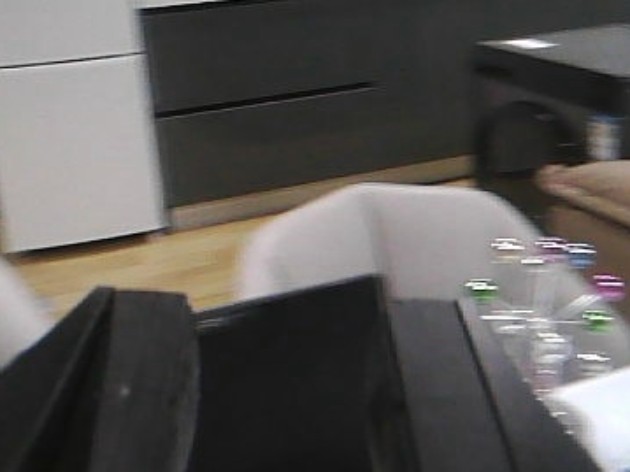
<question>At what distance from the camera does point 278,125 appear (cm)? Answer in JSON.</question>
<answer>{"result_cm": 352.7}</answer>
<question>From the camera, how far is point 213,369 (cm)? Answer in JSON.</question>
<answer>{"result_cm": 69.0}</answer>
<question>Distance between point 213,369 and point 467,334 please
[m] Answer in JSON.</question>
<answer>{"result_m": 0.602}</answer>
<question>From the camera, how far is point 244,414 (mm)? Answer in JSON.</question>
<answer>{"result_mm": 707}</answer>
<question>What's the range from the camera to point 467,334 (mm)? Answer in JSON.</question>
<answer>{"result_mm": 103}</answer>
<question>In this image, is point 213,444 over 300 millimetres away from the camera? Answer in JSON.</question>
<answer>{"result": true}</answer>
